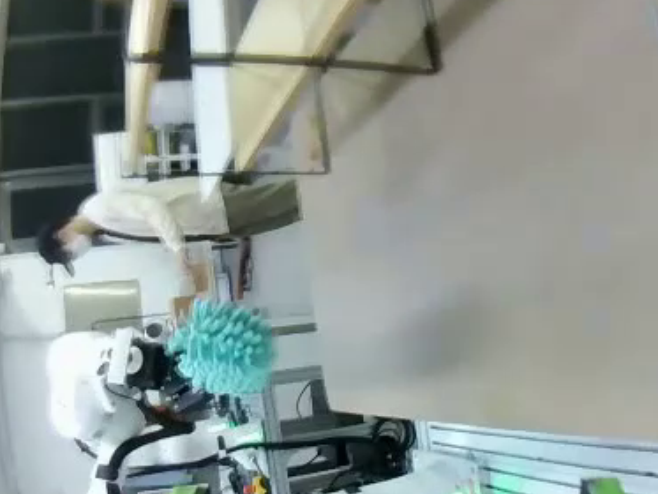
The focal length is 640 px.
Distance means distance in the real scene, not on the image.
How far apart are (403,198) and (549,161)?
0.307 metres

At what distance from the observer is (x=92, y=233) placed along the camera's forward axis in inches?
106.34

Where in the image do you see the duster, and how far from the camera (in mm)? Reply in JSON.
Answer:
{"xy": [223, 344], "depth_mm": 711}

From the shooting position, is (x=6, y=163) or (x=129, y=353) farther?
(x=6, y=163)

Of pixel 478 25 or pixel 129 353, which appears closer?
pixel 478 25

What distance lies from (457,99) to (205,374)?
432 millimetres

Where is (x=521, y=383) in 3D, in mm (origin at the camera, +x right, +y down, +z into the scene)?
(200, 141, 633)

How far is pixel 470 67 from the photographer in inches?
26.98

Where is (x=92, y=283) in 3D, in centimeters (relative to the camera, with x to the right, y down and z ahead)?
(-212.3, 28.4, 546.4)

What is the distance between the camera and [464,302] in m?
0.728

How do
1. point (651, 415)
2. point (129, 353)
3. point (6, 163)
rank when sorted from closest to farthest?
point (651, 415)
point (129, 353)
point (6, 163)

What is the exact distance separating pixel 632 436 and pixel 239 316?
44.2cm

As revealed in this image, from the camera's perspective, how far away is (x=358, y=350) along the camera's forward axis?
3.406 feet

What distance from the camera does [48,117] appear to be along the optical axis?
5.445 m

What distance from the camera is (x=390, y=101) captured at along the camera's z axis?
0.873 meters

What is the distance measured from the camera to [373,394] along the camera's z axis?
0.996 metres

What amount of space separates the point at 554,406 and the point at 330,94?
0.698m

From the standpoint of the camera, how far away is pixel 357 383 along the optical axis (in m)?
1.058
